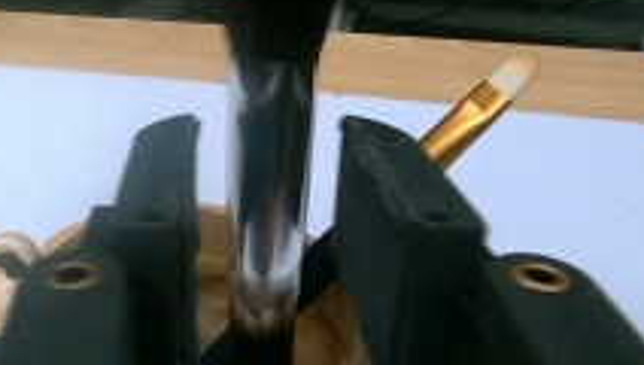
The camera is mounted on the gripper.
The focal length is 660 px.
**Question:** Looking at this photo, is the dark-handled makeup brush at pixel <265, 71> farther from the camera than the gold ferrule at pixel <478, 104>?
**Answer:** no

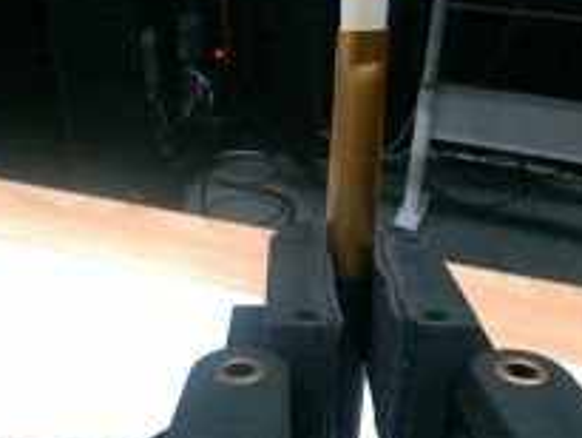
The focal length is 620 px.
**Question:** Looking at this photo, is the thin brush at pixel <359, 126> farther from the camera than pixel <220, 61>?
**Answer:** no

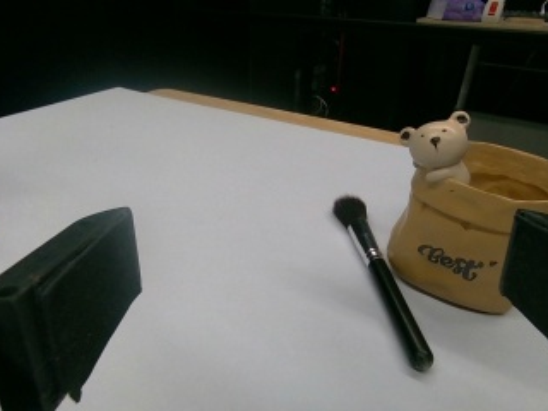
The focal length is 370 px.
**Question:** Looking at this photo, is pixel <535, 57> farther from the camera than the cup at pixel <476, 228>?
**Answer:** yes

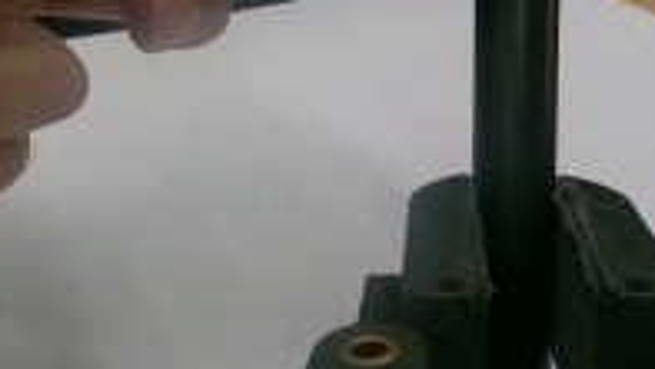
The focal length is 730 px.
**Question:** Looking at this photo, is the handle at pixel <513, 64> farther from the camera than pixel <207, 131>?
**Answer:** no

